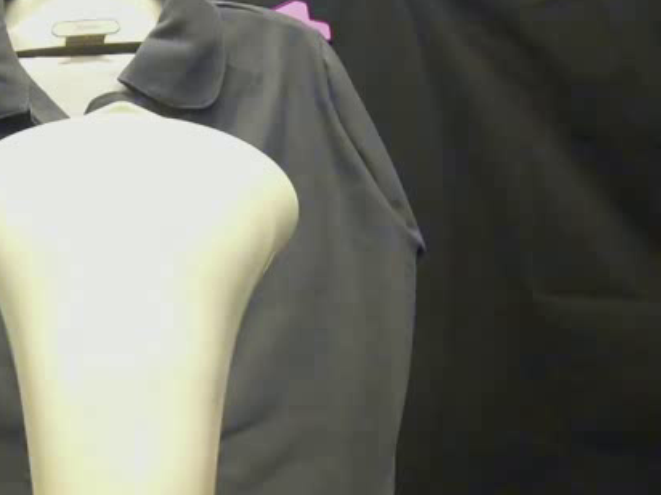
Q: Give me the range from the camera to the garment steamer at x=122, y=354.
A: The camera is 90 mm from the garment steamer at x=122, y=354.
Q: Which one is more in the foreground, the point at x=413, y=236 or the point at x=193, y=220?
A: The point at x=193, y=220.
Q: Camera distance of the point at x=371, y=463?
A: 391 mm.
Q: what is distance of the point at x=379, y=325 to the camera
A: Somewhere near 394 mm.
Q: Seen from the camera, which is farther off, the point at x=90, y=482 or the point at x=491, y=348?
A: The point at x=491, y=348, I'd say.
